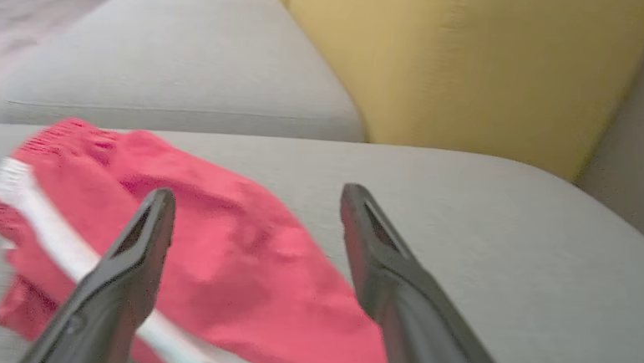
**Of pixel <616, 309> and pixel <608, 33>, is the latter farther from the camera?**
yes

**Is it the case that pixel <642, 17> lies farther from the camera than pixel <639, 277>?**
yes

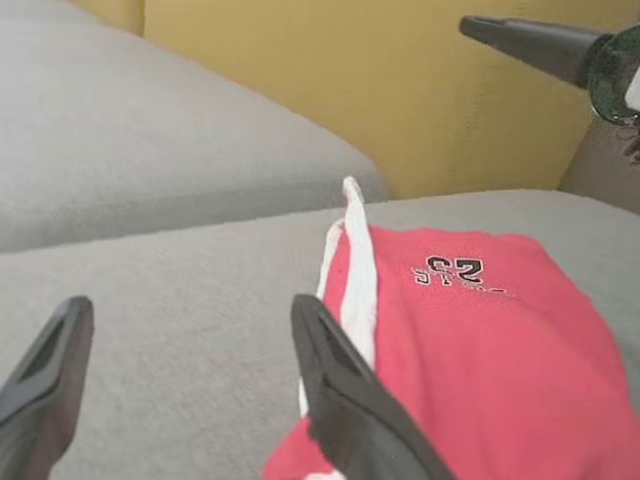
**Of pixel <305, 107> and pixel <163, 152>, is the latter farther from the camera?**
no

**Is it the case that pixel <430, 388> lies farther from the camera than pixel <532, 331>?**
no

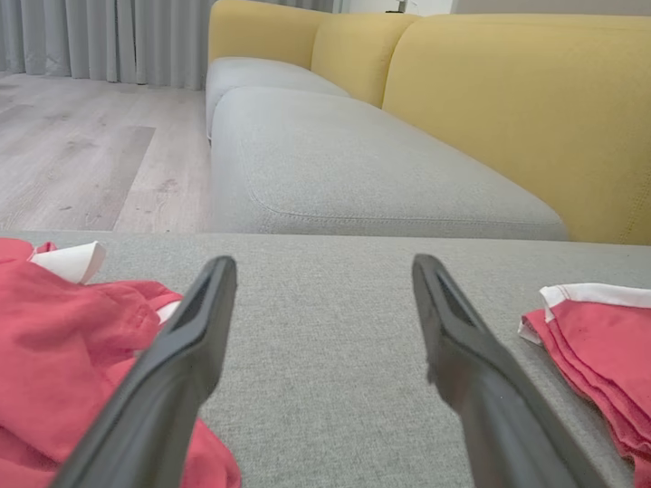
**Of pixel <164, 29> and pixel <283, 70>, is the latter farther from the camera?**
no

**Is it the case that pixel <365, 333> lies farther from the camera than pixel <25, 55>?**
no

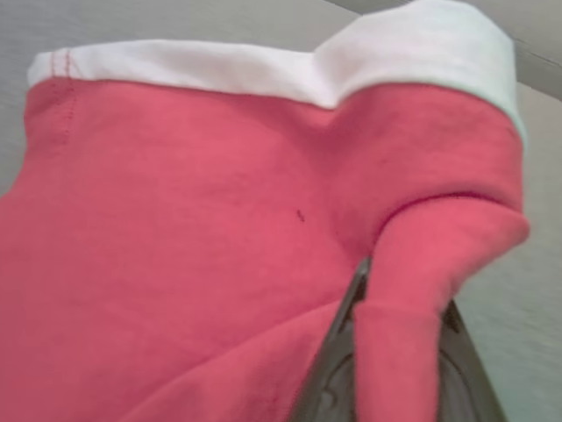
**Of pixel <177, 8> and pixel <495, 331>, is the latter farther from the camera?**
no

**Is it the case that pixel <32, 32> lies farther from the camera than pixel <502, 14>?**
no

